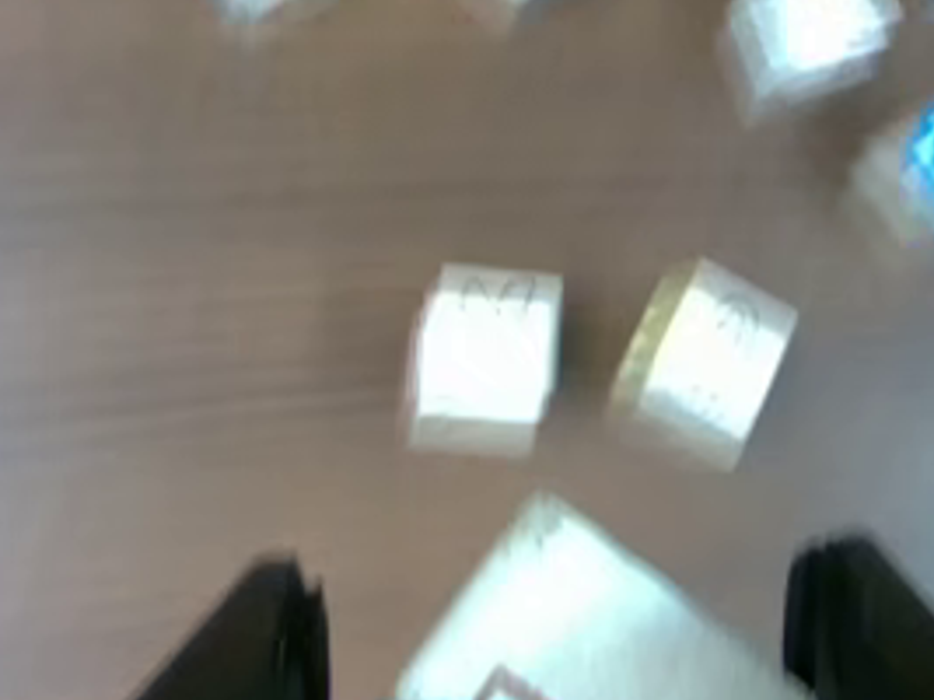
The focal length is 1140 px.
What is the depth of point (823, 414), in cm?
32.1
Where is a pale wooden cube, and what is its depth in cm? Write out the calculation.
Pixel: (480, 362)
Endpoints: (414, 355), (553, 366)
Size in pixels = √((553 - 414)² + (366 - 355)²) = 139 px
Real size ≈ 3.3 cm
Depth = focal length × real size / size in pixels = 1140 × 3.3 / 139 = 27.1 cm
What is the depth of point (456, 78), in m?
0.314
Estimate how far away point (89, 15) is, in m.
0.295
